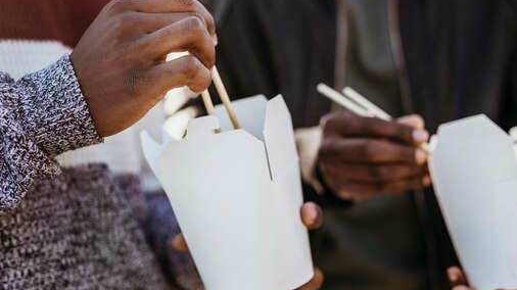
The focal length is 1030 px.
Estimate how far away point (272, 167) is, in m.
0.631
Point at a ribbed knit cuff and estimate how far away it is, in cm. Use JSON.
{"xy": [56, 109], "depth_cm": 56.5}
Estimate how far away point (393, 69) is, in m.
0.911
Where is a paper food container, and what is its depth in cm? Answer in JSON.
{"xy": [238, 199], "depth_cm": 62.7}
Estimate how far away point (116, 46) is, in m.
0.566
